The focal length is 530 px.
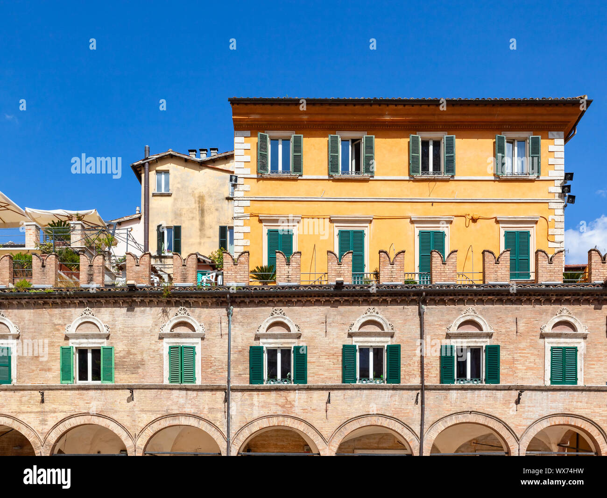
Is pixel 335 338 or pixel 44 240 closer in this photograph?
pixel 335 338

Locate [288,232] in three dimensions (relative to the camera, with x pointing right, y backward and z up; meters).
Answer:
(-0.63, -22.27, 0.70)

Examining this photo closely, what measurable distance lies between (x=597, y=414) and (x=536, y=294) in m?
4.65

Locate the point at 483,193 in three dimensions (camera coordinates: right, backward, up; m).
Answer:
(7.63, -22.50, 2.33)

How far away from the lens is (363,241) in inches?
876

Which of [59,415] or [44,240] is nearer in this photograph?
[59,415]

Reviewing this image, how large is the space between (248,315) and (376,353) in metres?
4.91

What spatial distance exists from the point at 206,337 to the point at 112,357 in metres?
3.56

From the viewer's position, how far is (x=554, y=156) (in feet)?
74.0

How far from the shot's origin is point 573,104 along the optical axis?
2225cm

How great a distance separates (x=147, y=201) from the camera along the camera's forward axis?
32.0 meters

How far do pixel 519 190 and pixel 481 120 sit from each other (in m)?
3.36

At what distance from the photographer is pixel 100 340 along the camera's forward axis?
1983cm

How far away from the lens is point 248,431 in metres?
19.1

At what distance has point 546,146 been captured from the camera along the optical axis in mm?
22594

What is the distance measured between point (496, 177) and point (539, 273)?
16.1 ft

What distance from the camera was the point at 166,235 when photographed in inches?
1246

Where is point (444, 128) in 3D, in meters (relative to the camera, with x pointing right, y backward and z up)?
(6.00, -22.69, 5.11)

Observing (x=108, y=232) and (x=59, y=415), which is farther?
(x=108, y=232)

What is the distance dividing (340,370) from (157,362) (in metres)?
6.77

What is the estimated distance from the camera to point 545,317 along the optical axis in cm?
1939
